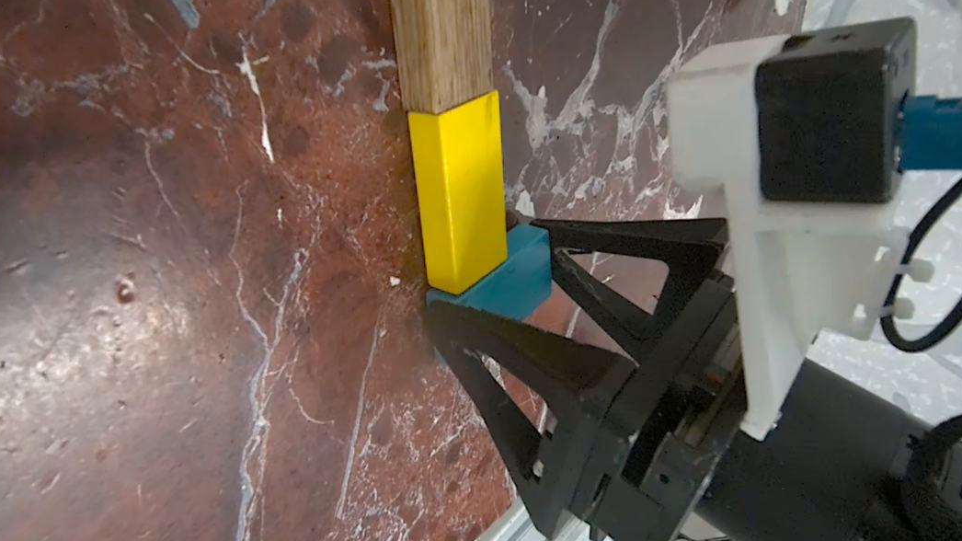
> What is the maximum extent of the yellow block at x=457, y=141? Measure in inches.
2.3 in.
